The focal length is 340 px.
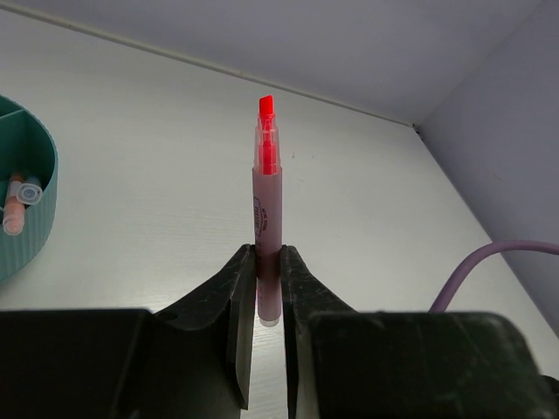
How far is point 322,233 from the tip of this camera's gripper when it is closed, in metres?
0.33

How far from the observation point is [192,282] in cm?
34.0

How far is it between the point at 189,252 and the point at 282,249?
0.24 meters

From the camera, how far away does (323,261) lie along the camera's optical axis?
44.4 cm

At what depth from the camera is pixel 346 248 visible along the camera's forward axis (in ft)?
1.58

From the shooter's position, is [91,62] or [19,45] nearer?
[19,45]

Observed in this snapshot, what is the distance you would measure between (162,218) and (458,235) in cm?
55.6

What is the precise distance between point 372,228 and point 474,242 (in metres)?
0.28

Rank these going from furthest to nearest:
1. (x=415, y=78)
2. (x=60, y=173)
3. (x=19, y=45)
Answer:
(x=415, y=78), (x=19, y=45), (x=60, y=173)

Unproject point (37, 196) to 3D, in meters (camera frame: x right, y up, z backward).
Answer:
(-0.150, 0.011, -0.208)

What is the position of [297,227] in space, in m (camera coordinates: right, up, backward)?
(0.021, -0.017, -0.460)

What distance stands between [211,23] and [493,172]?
2.228 ft

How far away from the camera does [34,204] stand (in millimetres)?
213

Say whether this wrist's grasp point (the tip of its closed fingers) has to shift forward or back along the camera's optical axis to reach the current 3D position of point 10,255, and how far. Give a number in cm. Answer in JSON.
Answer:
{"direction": "forward", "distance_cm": 7.6}

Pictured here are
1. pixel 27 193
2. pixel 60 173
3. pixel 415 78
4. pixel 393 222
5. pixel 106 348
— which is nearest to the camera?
pixel 106 348

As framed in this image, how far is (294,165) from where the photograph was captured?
1.778 feet

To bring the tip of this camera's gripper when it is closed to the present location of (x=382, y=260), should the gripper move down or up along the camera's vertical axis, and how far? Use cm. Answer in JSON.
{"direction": "down", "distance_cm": 5.2}

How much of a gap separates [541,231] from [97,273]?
802mm

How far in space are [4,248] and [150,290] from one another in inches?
4.88

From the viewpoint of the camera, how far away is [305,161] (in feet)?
1.84

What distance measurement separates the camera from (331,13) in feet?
2.04

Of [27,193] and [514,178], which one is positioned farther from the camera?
[514,178]

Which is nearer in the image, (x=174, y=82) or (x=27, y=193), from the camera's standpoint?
(x=27, y=193)

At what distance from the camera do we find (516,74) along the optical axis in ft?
2.45

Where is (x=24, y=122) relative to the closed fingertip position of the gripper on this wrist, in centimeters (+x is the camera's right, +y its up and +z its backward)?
(-19.1, 8.6, -10.9)

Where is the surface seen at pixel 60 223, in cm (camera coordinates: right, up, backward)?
(-20.5, -0.8, -31.3)

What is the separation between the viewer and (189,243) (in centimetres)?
36.5
